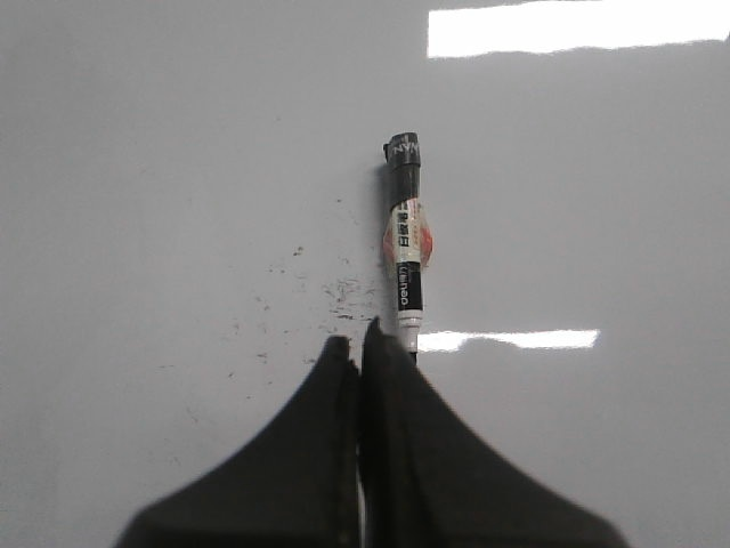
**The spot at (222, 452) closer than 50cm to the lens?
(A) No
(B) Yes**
(B)

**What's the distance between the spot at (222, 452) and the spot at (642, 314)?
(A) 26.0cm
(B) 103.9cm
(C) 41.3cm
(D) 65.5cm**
(A)

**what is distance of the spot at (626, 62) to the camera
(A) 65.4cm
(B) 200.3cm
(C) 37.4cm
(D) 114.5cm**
(C)

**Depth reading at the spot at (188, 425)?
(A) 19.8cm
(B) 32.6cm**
(B)

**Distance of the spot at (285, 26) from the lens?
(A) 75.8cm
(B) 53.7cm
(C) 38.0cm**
(C)

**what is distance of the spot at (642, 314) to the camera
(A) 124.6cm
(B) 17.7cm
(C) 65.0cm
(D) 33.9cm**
(D)

